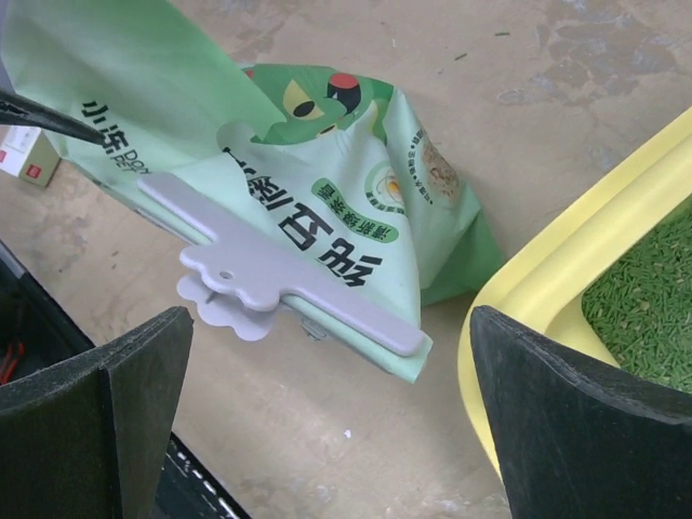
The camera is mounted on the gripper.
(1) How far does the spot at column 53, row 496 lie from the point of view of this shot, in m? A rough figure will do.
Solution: The spot at column 53, row 496 sits about 0.07 m away.
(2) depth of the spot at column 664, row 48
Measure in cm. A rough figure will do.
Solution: Estimated at 33 cm.
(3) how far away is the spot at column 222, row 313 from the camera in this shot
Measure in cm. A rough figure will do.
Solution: Looks like 18 cm.
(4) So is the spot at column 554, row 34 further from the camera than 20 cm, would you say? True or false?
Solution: True
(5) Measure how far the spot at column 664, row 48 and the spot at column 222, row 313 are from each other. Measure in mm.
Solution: It's about 346 mm.
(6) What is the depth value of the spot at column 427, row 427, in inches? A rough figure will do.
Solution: I'd say 13 in.
